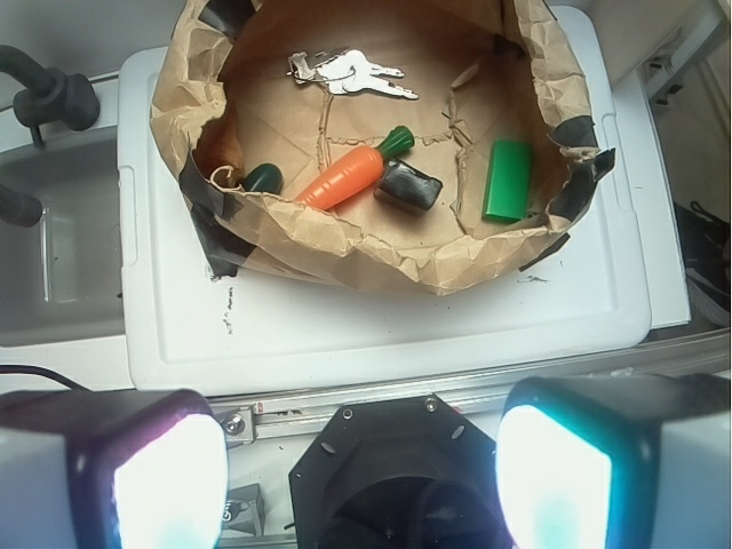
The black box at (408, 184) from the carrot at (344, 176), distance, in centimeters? 5.0 centimeters
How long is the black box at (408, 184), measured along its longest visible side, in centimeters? 3.9 centimeters
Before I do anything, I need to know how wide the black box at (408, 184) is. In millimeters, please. 26 millimeters
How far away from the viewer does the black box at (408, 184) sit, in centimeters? 25.4 centimeters
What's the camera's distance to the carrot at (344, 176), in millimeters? 276 millimeters
